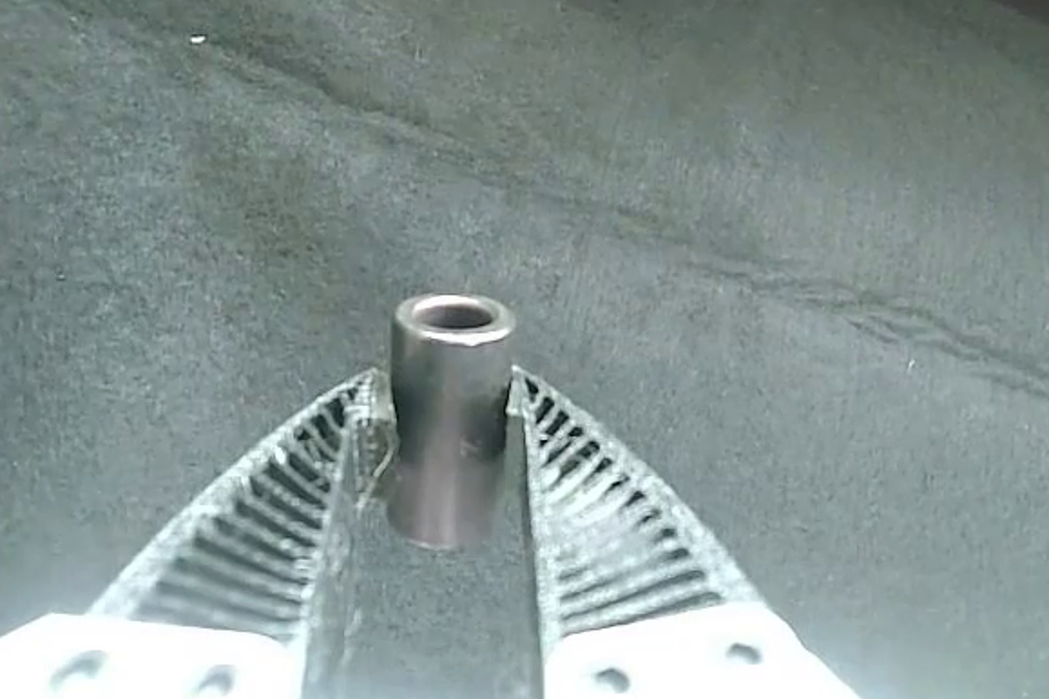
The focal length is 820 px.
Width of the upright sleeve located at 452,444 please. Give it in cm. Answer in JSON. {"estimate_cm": 1.6}
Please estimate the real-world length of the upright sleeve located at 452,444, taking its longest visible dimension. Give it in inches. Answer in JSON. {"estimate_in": 1.5}
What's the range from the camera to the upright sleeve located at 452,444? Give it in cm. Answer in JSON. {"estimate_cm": 12.0}
